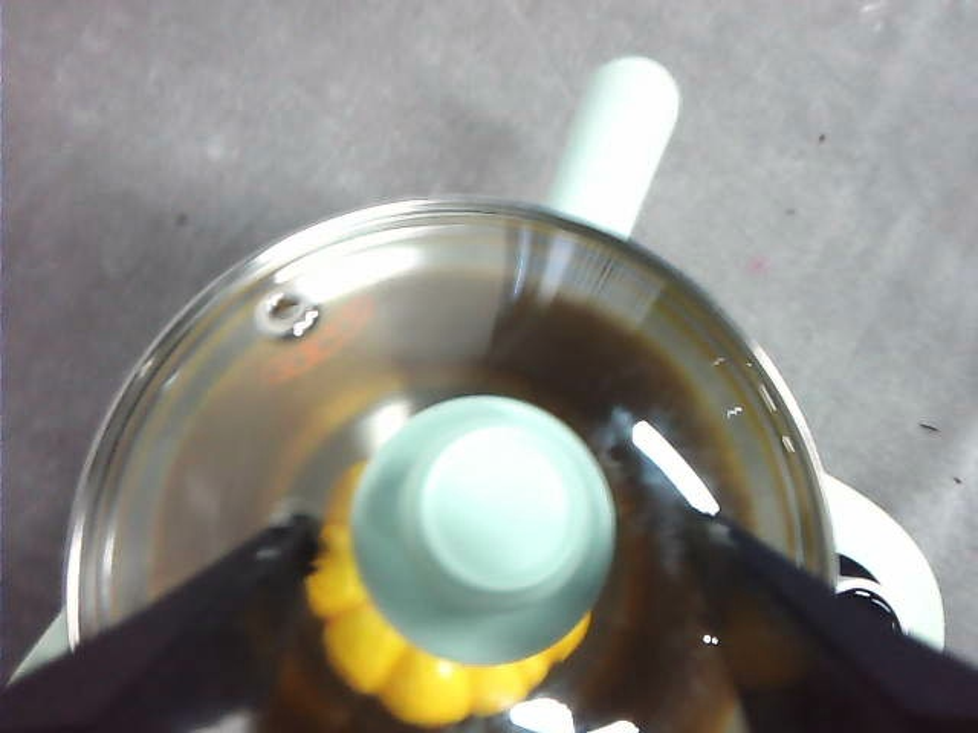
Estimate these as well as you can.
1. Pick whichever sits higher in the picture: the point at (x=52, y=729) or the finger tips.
The finger tips
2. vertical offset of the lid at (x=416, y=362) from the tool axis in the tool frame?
1.4 centimetres up
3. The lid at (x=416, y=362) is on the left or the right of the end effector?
Left
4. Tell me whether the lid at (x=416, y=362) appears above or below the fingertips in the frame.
Above
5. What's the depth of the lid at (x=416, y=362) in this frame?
16.6 centimetres
